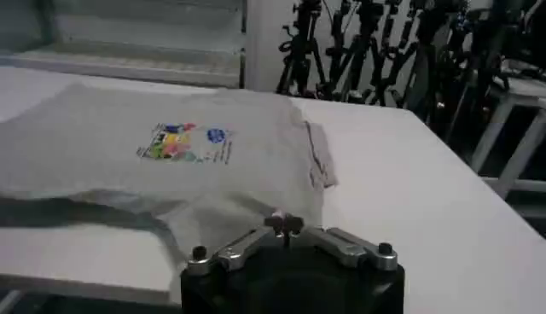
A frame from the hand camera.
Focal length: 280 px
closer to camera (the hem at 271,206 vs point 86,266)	point 86,266
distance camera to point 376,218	15.2 in
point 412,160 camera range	21.1 in
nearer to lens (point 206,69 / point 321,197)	point 321,197
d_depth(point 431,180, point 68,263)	7.6 in
